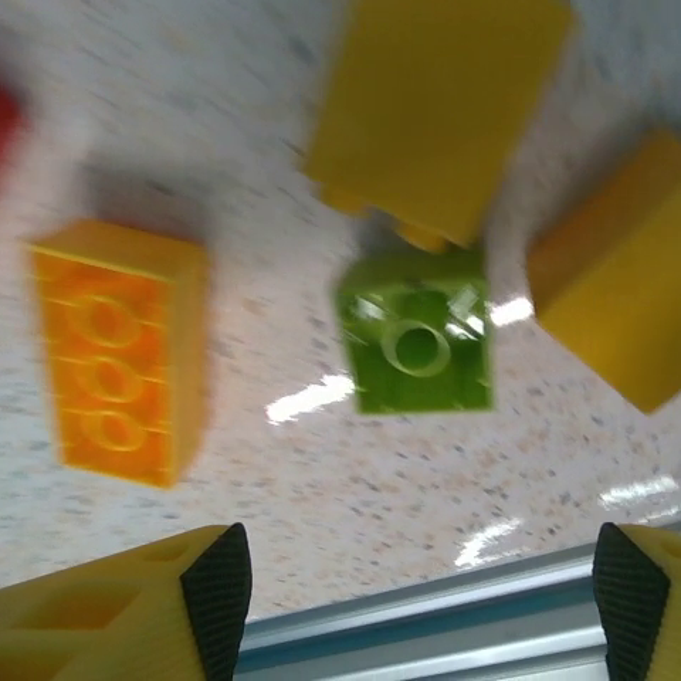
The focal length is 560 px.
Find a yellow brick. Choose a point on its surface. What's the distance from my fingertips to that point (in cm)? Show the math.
Where the fingertips would meet: at (421, 552), depth ≈ 9.3 cm
Yellow brick: at (437, 100), depth ≈ 8.4 cm
Ahead = object depth − fingertip depth = 8.4 − 9.3 = -0.9 cm
Right of the fingertips ≈ 0.2 cm
Down from the fingertips ≈ -7.2 cm
Straight-line distance = √(ahead² + right² + down²) = √((-0.9)² + 0.2² + (-7.2)²) = 7.3 cm
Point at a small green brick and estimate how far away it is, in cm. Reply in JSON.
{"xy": [414, 345], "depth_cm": 11.9}
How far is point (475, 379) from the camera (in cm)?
11.9
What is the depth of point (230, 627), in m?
0.085
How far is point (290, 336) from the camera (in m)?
0.146
